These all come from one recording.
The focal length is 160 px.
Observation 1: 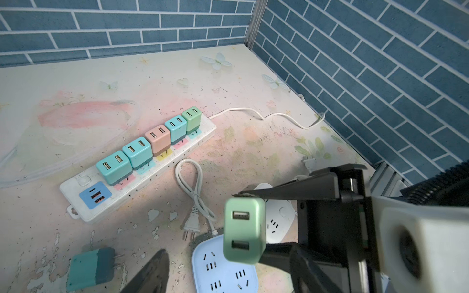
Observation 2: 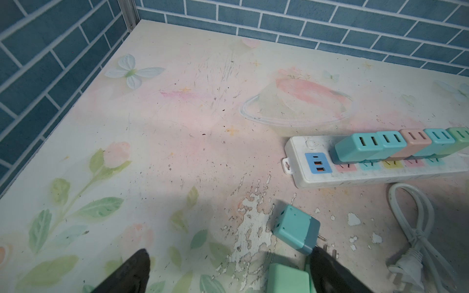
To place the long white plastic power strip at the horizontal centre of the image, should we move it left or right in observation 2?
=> left
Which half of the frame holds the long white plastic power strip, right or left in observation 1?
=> left
